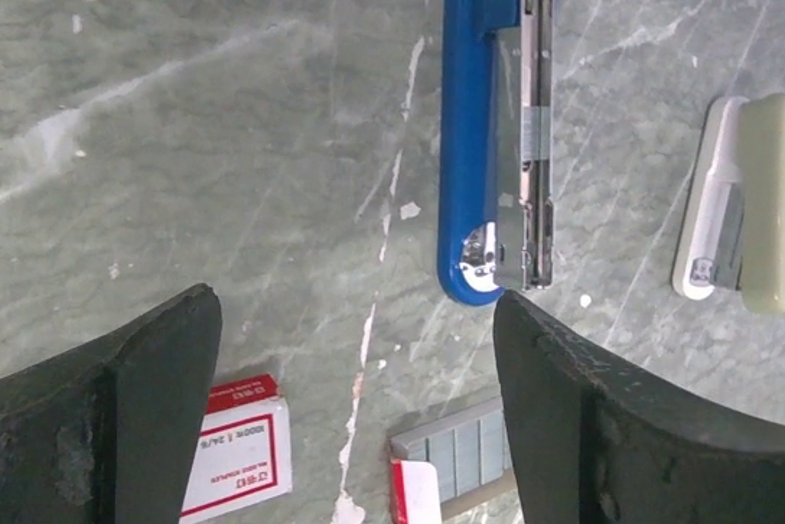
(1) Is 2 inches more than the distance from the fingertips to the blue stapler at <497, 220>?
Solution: no
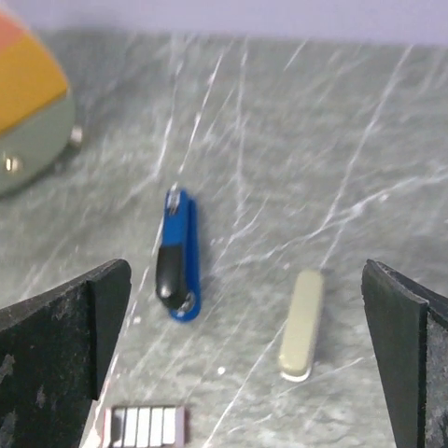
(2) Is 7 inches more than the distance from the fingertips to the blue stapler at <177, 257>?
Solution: no
